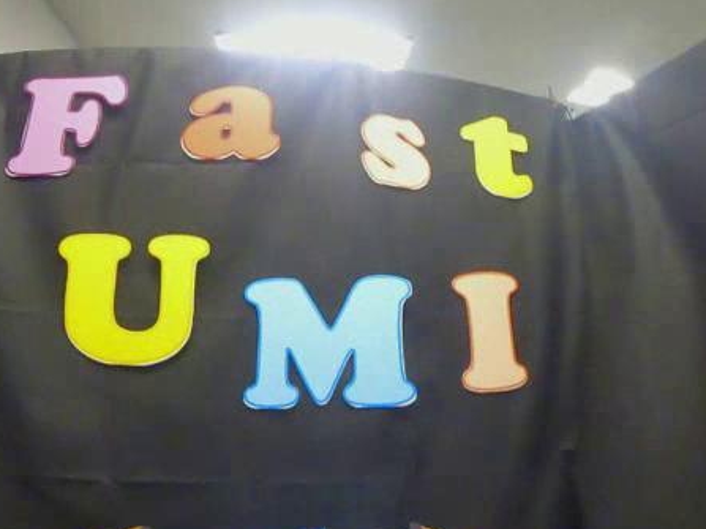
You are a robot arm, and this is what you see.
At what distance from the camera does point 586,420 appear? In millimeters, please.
1078 millimeters
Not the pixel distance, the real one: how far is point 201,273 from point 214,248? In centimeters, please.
6.9 centimeters
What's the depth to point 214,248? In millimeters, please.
1081 millimeters
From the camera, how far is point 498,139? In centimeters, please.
134.3 centimeters
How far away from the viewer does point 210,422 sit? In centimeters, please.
96.4 centimeters
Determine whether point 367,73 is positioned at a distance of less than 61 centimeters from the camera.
No
